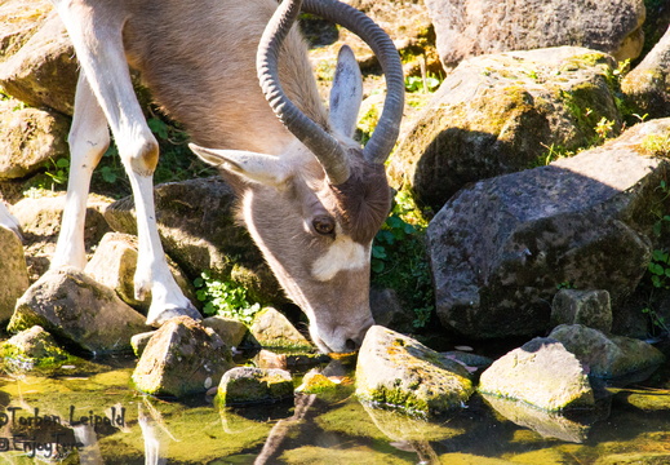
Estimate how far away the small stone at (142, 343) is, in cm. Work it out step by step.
Endpoints: (153, 330), (136, 357)
Real span ≈ 21.8 cm
Apparent span = √((153 − 136)² + (357 − 330)²) = 32 px
Focal length ≈ 1700 px
Depth = focal length × real span ÷ apparent span = 1700 × 21.8 ÷ 32 = 1158.1 cm
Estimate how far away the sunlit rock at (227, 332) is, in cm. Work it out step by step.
Endpoints: (207, 317), (240, 346)
Real span ≈ 31.8 cm
Apparent span = √((240 − 207)² + (346 − 317)²) = 44 px
Depth = focal length × real span ÷ apparent span = 1700 × 31.8 ÷ 44 = 1228.6 cm
